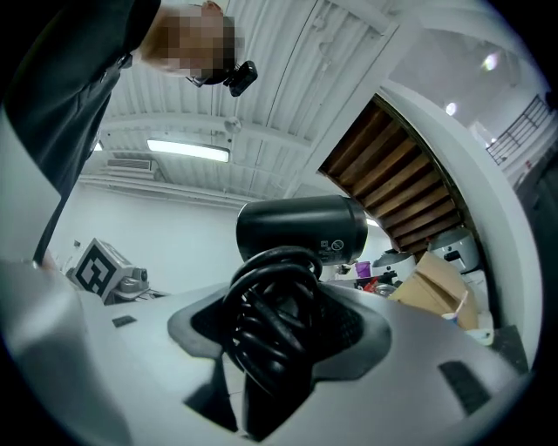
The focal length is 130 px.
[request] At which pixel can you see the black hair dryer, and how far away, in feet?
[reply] (300, 227), 0.4 feet
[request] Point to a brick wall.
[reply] Brick wall not found.
